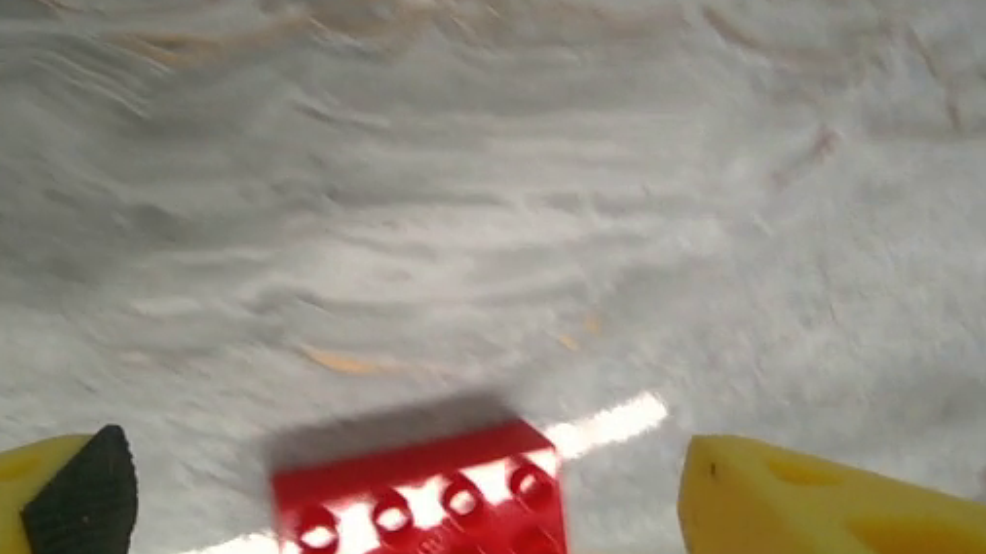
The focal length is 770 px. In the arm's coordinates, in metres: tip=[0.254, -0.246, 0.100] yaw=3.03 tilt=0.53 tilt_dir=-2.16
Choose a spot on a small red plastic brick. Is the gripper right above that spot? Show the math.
Small red plastic brick: at (400, 535)
Spot straight below the gripper: (305, 351)
Error right in the image: about 0.018 m
Error up in the image: about -0.037 m
Image right, in the arm's axes = (cos(yaw), sin(yaw)) = (cos(3.03), sin(3.03)) = (-0.994, 0.111)
Image up, in the arm's axes = (-sin(yaw), cos(yaw)) = (-0.111, -0.994)
Move = error right * image right + error up * image up = 0.018 * (-0.994, 0.111) + (-0.037) * (-0.111, -0.994) = (-0.014, 0.039) m
Target = tip + move = (0.254, -0.246) + (-0.014, 0.039) = (0.240, -0.207) m
Length of the move = sqrt((-0.014)^2 + 0.039^2) = 0.041 m
Lined up (within 0.02 m)? 0.041 >= 0.02, so no
